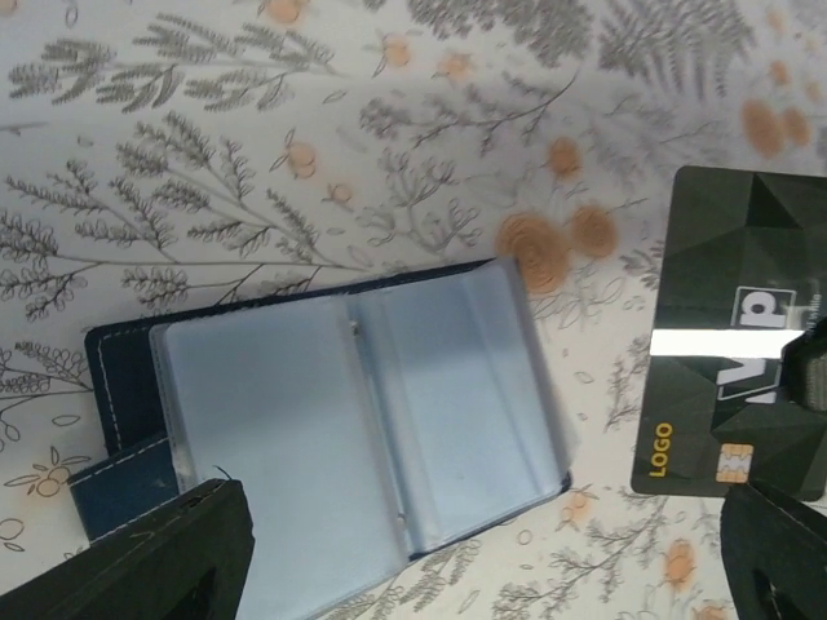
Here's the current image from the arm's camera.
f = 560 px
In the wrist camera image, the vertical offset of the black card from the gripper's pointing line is 1.9 centimeters up.
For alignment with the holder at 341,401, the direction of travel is left.
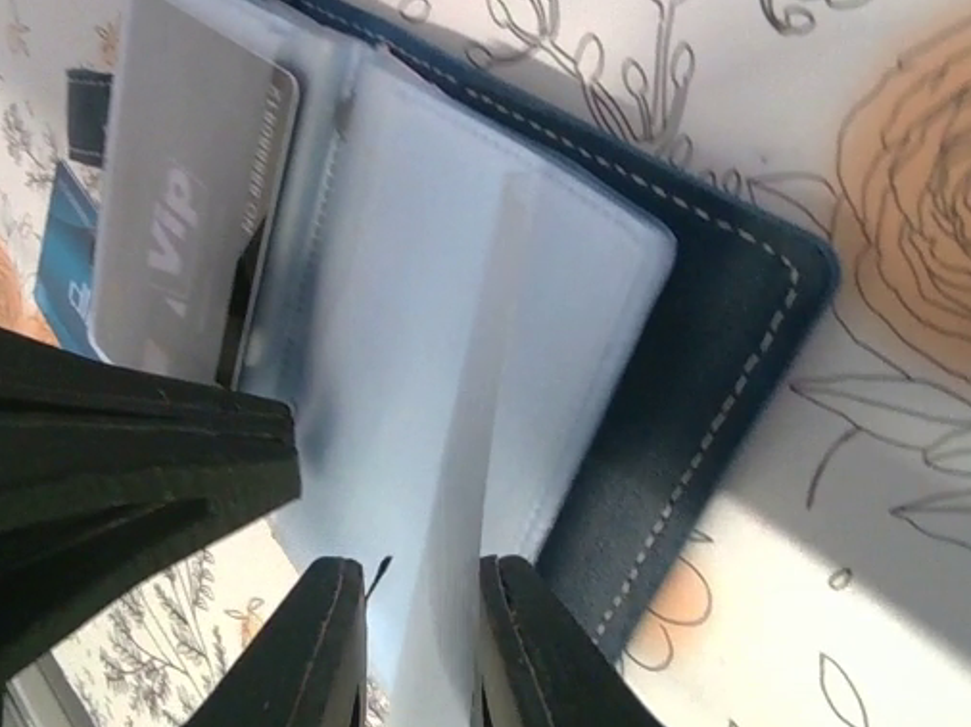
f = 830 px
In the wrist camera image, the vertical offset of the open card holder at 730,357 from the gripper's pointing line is 2.5 centimeters up.
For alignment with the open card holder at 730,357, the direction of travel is right.
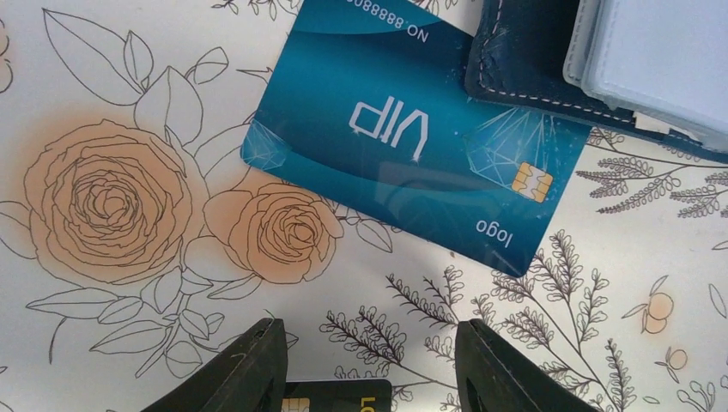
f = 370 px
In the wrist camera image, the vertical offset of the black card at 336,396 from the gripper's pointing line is 2.0 centimeters down.
